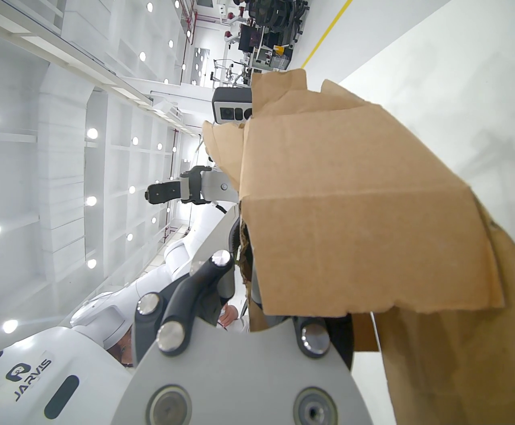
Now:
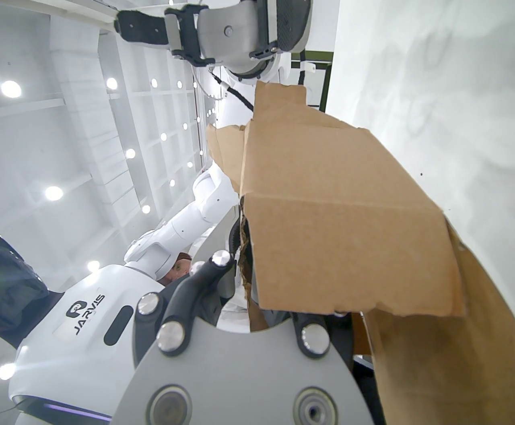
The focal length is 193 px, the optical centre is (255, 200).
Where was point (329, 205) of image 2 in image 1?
moved
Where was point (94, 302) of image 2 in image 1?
[39, 367]
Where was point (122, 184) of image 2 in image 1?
[71, 231]
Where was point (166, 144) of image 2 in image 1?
[132, 197]
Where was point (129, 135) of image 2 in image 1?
[95, 183]
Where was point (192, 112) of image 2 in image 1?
[166, 172]
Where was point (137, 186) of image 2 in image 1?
[88, 236]
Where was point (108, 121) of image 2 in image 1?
[76, 166]
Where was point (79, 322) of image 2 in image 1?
[21, 387]
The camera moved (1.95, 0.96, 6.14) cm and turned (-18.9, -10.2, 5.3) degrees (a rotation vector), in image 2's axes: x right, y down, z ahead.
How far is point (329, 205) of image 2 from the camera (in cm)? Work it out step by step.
In image 1: it moved, so can't triangulate
Depth ≈ 6.4 cm
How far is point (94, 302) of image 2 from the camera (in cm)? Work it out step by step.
In image 1: (39, 367)
Lens distortion: too large to triangulate
Depth ≈ 31.5 cm
